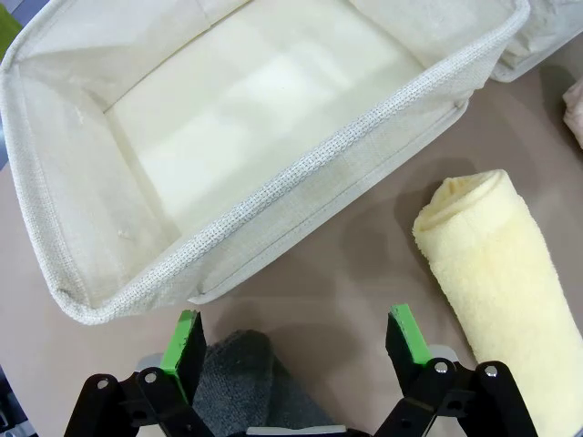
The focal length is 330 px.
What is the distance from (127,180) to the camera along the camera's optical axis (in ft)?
0.768

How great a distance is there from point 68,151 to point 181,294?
0.379 ft

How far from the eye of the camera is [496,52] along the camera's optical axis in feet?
0.416

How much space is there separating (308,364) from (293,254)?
84mm

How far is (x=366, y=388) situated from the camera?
22.5cm

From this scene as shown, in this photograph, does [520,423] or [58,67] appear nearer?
[520,423]

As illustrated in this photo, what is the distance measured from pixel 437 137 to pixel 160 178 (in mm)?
225

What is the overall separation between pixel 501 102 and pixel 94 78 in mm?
350

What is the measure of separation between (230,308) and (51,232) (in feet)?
0.478

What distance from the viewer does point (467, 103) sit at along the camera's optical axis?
0.755ft

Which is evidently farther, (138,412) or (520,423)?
(138,412)

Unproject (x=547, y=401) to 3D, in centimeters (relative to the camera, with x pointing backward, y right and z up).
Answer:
(-14.6, 16.9, -11.7)

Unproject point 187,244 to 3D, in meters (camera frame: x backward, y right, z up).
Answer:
(-0.114, -0.037, -0.007)

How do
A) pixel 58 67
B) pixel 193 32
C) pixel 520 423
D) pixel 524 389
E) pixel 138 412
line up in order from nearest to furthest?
pixel 520 423, pixel 138 412, pixel 524 389, pixel 58 67, pixel 193 32

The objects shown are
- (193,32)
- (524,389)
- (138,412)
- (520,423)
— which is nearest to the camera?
(520,423)

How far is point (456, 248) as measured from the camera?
17.4 centimetres

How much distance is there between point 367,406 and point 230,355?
0.119 m

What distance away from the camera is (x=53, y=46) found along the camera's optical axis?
172 mm

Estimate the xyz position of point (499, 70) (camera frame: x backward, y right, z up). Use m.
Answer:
(-0.226, 0.182, 0.133)

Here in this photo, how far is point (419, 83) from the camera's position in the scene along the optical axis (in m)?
0.110

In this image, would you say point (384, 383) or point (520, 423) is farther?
point (384, 383)

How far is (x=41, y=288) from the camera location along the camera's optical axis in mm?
271

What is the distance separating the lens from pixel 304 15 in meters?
0.258
